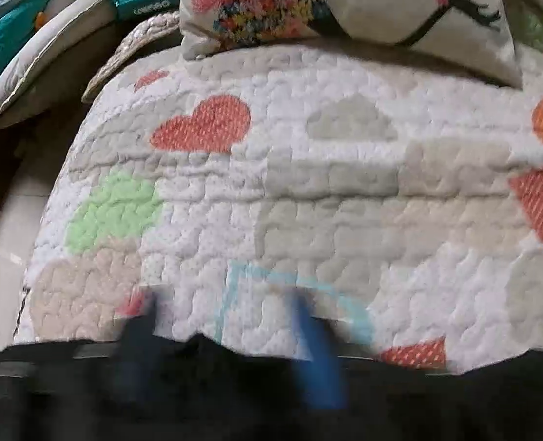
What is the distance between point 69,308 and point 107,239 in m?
0.068

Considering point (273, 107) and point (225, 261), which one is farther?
point (273, 107)

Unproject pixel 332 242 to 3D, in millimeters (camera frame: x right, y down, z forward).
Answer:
(40, 15, 194)

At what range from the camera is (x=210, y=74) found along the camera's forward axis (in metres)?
0.279

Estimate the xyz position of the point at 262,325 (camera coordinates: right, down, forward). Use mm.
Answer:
(-4, 65, 180)

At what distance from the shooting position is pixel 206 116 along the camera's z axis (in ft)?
0.846

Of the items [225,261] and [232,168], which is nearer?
[225,261]

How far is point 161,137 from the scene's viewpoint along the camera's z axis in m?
0.255

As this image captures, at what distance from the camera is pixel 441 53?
0.705 feet

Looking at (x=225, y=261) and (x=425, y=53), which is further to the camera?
(x=425, y=53)

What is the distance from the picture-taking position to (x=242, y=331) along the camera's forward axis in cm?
18.0

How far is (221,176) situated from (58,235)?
0.173 meters

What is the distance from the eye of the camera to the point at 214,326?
7.21 inches

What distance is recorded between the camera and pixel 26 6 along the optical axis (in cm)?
30.5

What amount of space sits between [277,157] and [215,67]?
14.7cm

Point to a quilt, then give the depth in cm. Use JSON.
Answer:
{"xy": [328, 191], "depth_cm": 20.3}

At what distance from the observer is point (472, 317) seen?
15.5cm

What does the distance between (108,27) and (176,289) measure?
416 mm
